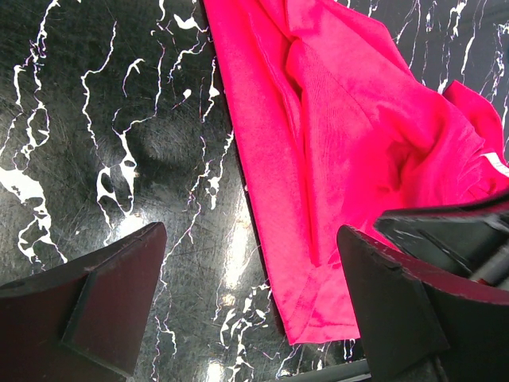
* **the crimson cloth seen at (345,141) depth along approach from fingertips (m):** 0.142
* **lateral gap from the fingertips to the crimson cloth (m; use signs: + is right):** 0.084
